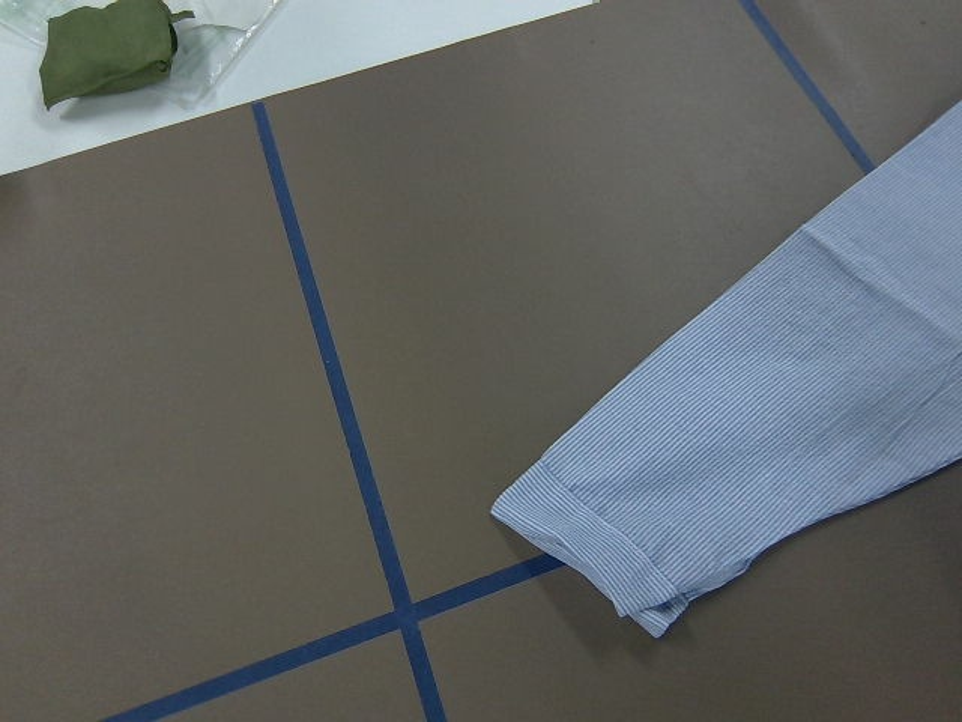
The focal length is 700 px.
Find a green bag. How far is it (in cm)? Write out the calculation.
Pixel: (114, 48)
Edge pixels: (43, 63), (175, 33)
Apparent span = √((175 − 43)² + (63 − 33)²) = 135 px
Physical span ≈ 12.7 cm
Distance from the camera = focal length × physical span ÷ apparent span = 700 × 12.7 ÷ 135 = 65.9 cm
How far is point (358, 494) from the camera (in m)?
0.418
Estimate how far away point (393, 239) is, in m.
0.488
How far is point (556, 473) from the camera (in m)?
0.416
